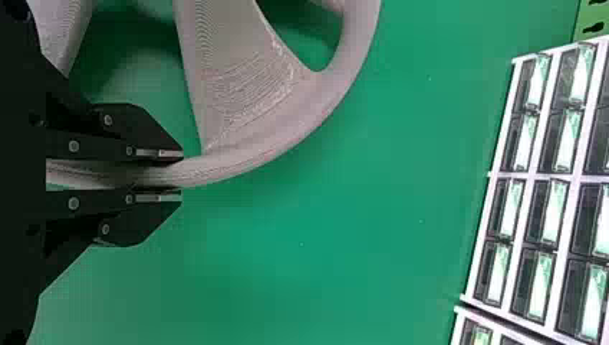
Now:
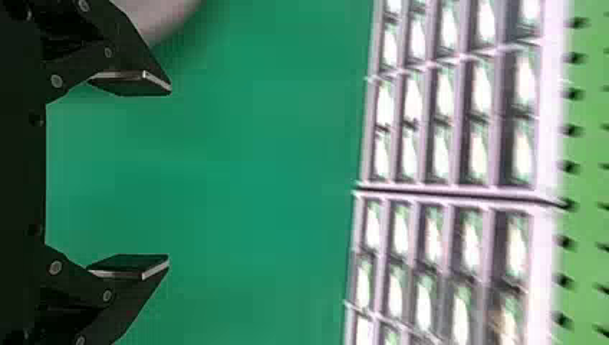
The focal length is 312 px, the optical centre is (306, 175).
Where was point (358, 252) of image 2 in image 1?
out of view
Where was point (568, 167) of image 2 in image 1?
out of view
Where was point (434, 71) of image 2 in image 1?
[587, 188]
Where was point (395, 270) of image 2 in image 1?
out of view
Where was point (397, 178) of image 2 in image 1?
[515, 310]
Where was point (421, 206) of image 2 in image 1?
out of view
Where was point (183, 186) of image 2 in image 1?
[269, 296]
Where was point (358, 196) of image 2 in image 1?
[458, 313]
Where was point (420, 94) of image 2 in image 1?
[561, 212]
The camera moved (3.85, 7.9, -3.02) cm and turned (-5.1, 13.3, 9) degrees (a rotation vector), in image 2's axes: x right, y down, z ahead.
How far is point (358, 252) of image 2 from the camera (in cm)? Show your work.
In image 1: out of view, so can't triangulate
Estimated depth ~ 43.7 cm
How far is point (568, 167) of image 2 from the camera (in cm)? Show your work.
In image 1: out of view, so can't triangulate
Estimated depth ~ 41.3 cm
